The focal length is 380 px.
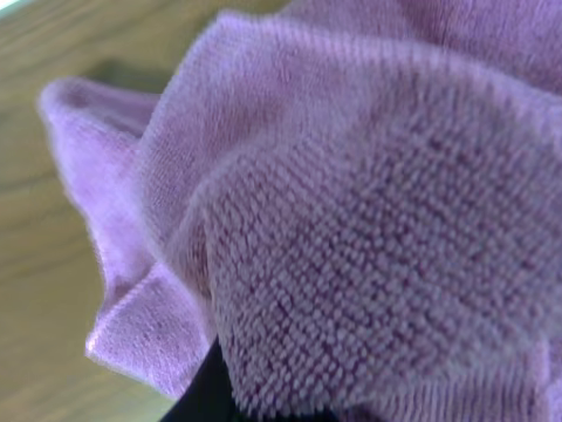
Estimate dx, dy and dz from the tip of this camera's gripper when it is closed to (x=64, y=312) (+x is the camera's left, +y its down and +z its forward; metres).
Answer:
(0.108, 0.020, 0.099)

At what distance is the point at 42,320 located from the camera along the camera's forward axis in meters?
0.195

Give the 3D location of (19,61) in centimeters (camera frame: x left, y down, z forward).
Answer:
(15.5, -8.9, 21.1)

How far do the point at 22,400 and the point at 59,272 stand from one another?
0.232ft

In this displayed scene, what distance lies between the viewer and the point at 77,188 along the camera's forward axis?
0.627 ft

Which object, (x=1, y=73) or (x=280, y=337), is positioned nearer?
(x=280, y=337)

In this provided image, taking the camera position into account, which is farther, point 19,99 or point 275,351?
point 19,99

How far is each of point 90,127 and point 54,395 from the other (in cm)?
14.1

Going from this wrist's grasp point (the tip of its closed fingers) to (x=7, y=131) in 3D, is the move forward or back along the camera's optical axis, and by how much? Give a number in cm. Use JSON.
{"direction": "forward", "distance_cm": 11.3}

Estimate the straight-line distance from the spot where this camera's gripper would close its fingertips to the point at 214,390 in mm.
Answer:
37

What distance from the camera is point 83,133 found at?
180 mm

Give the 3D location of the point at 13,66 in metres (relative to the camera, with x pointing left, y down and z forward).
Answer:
(0.159, -0.086, 0.211)

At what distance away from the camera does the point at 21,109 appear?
0.208m

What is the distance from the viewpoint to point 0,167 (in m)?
0.206

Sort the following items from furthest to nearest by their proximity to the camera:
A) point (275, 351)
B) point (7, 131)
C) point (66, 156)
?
point (7, 131) → point (66, 156) → point (275, 351)

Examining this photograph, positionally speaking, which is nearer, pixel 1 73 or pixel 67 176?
pixel 67 176

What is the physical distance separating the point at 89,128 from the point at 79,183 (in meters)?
0.031

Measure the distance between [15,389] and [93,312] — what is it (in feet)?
0.202

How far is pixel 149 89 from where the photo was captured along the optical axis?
0.657 ft

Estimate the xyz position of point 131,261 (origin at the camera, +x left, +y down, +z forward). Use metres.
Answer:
(0.075, 0.026, 0.185)

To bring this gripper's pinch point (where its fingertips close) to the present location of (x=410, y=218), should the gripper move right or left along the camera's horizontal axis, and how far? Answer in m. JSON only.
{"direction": "right", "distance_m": 0.031}

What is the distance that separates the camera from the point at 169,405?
0.184 m

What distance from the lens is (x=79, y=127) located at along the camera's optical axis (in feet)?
0.590

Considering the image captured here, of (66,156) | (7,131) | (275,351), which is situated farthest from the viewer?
(7,131)

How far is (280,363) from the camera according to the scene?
64 millimetres

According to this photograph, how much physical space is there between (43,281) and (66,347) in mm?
37

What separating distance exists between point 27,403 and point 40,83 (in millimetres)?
178
